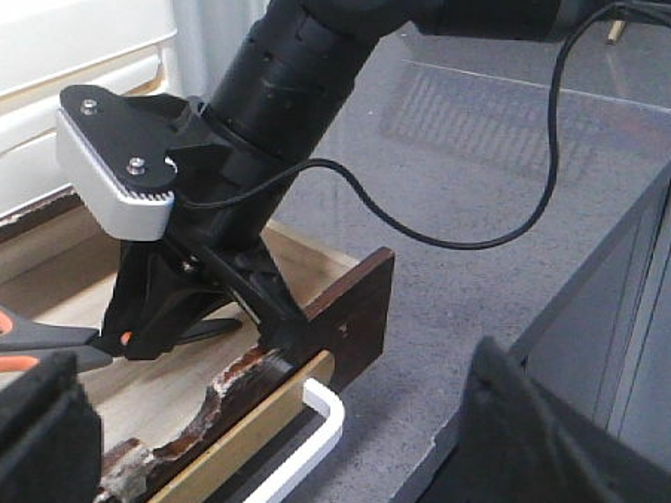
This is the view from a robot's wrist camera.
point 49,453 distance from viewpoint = 92 mm
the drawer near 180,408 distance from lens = 397 mm
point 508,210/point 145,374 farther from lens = Point 508,210
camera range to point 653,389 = 1232 mm
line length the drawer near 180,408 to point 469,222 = 446 mm
